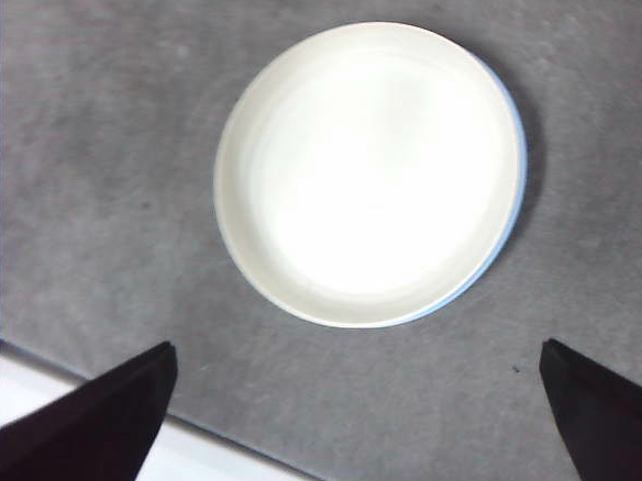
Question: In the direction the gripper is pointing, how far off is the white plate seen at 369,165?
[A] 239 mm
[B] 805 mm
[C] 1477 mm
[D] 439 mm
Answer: [A]

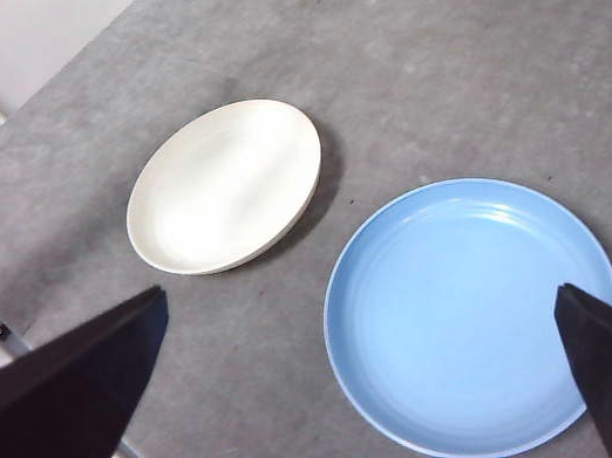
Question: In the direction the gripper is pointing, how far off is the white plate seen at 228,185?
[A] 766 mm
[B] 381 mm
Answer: [B]

